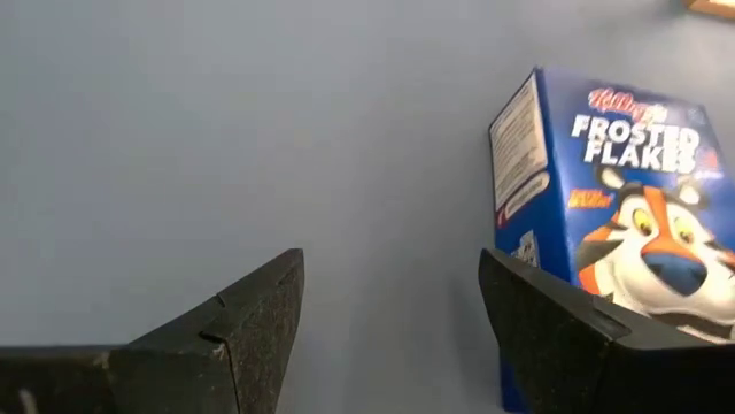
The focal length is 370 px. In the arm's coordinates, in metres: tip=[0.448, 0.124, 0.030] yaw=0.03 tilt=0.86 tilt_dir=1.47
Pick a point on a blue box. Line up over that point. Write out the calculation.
Blue box: pixel (603, 230)
Going straight down, the gripper lands at: (384, 290)
Gap right in the image ≈ 0.053 m
Gap up in the image ≈ 0.006 m
Image right, in the arm's axes = (cos(yaw), sin(yaw)) = (cos(0.03), sin(0.03)) = (1.000, 0.030)
Image up, in the arm's axes = (-sin(yaw), cos(yaw)) = (-0.030, 1.000)
Move = gap right × image right + gap up × image up = 0.053 × (1.000, 0.030) + 0.006 × (-0.030, 1.000) = (0.053, 0.008) m
Target = tip + move = (0.448, 0.124) + (0.053, 0.008) = (0.501, 0.132) m
Distance to move = √(0.053² + 0.008²) = 0.054 m
Lined up already (within 0.02 m)? 0.054 ≥ 0.02, so no
